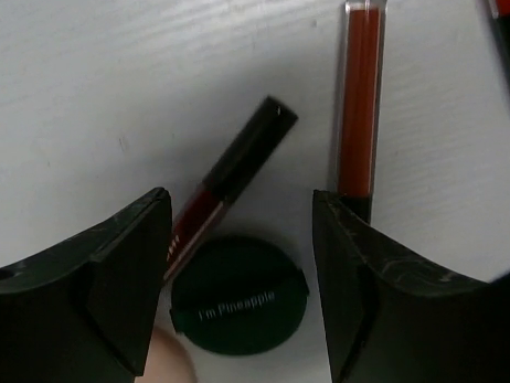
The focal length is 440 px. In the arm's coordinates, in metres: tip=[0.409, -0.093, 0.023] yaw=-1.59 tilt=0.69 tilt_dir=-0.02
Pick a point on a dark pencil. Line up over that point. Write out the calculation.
Dark pencil: pixel (231, 174)
Spot straight below the gripper: (240, 195)
Offset right in the image ≈ -0.003 m
Offset up in the image ≈ 0.009 m
Image right, in the arm's axes = (cos(yaw), sin(yaw)) = (cos(-1.59), sin(-1.59)) = (-0.019, -1.000)
Image up, in the arm's axes = (-sin(yaw), cos(yaw)) = (1.000, -0.019)
Move = offset right × image right + offset up × image up = -0.003 × (-0.019, -1.000) + 0.009 × (1.000, -0.019) = (0.009, 0.003) m
Target = tip + move = (0.409, -0.093) + (0.009, 0.003) = (0.418, -0.090) m
Distance to move = √(0.009² + 0.003²) = 0.009 m
Lined up to begin with (within 0.02 m)? 0.009 < 0.02, so yes
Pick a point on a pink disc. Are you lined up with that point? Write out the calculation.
Pink disc: pixel (167, 379)
Spot straight below the gripper: (240, 195)
Offset right in the image ≈ -0.031 m
Offset up in the image ≈ -0.076 m
Image right, in the arm's axes = (cos(yaw), sin(yaw)) = (cos(-1.59), sin(-1.59)) = (-0.019, -1.000)
Image up, in the arm's axes = (-sin(yaw), cos(yaw)) = (1.000, -0.019)
Move = offset right × image right + offset up × image up = -0.031 × (-0.019, -1.000) + (-0.076) × (1.000, -0.019) = (-0.075, 0.032) m
Target = tip + move = (0.409, -0.093) + (-0.075, 0.032) = (0.334, -0.061) m
Distance to move = √((-0.075)² + 0.032²) = 0.082 m
Lined up (within 0.02 m)? 0.082 ≥ 0.02, so no
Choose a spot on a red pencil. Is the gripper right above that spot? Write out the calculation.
Red pencil: pixel (360, 119)
Spot straight below the gripper: (240, 195)
Offset right in the image ≈ 0.040 m
Offset up in the image ≈ 0.028 m
Image right, in the arm's axes = (cos(yaw), sin(yaw)) = (cos(-1.59), sin(-1.59)) = (-0.019, -1.000)
Image up, in the arm's axes = (-sin(yaw), cos(yaw)) = (1.000, -0.019)
Move = offset right × image right + offset up × image up = 0.040 × (-0.019, -1.000) + 0.028 × (1.000, -0.019) = (0.027, -0.041) m
Target = tip + move = (0.409, -0.093) + (0.027, -0.041) = (0.436, -0.134) m
Distance to move = √(0.027² + (-0.041)²) = 0.049 m
Lined up (within 0.02 m)? 0.049 ≥ 0.02, so no
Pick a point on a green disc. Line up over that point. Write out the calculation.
Green disc: pixel (236, 296)
Spot straight below the gripper: (240, 195)
Offset right in the image ≈ -0.002 m
Offset up in the image ≈ -0.038 m
Image right, in the arm's axes = (cos(yaw), sin(yaw)) = (cos(-1.59), sin(-1.59)) = (-0.019, -1.000)
Image up, in the arm's axes = (-sin(yaw), cos(yaw)) = (1.000, -0.019)
Move = offset right × image right + offset up × image up = -0.002 × (-0.019, -1.000) + (-0.038) × (1.000, -0.019) = (-0.038, 0.003) m
Target = tip + move = (0.409, -0.093) + (-0.038, 0.003) = (0.371, -0.090) m
Distance to move = √((-0.038)² + 0.003²) = 0.038 m
Lined up to begin with (within 0.02 m)? 0.038 ≥ 0.02, so no
